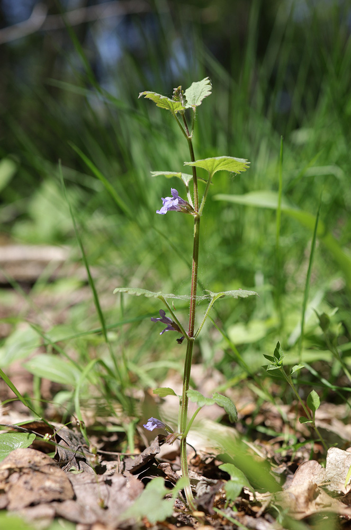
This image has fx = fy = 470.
Q: What's the physical length of the scalloped leaf at pixel <149, 293> in inches?
A: Approx. 1.4 inches.
Q: Quick check: width of the ground ivy plant at pixel <190, 208> in inches?
A: Approx. 2.7 inches.
Q: Is the purple flower at pixel <175, 204> small enough across to fit a 1 inch opening?
A: Yep.
Q: What's the biggest dimension of the plant stem at pixel <191, 326> in inches?
A: Approx. 8.0 inches.
